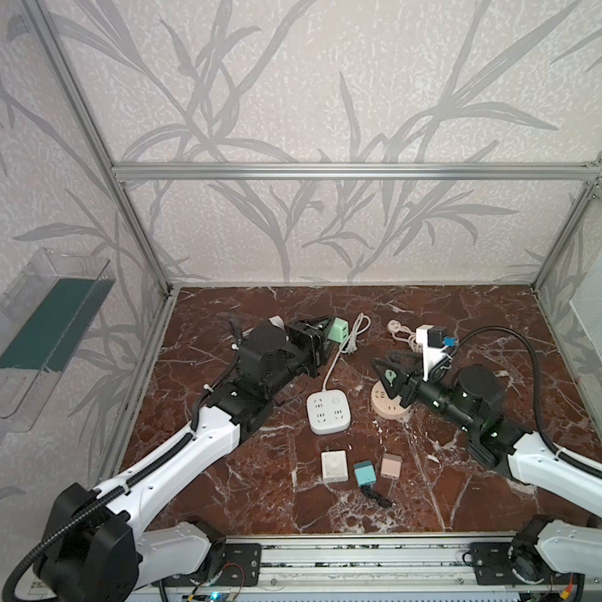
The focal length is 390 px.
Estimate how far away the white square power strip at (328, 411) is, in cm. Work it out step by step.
Real size ~ 10.1 cm
Edge pixels: (307, 415), (349, 407)
Size in the image = sqrt((349 - 307)**2 + (415 - 407)**2) = 43 px
Distance = focal length * real size / size in the image = 390 * 10.1 / 43 = 91.6 cm
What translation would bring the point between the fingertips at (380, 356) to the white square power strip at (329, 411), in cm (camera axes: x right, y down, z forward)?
-10.2, 14.8, 18.1
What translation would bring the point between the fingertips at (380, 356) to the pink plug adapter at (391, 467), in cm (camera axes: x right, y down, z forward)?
3.6, 25.4, 10.9
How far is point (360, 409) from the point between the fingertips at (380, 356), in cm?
26.4
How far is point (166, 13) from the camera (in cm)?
73.9
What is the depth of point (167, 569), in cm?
56.7
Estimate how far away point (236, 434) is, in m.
0.552
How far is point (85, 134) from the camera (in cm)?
87.2
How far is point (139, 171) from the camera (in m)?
0.962
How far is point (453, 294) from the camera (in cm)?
122.6
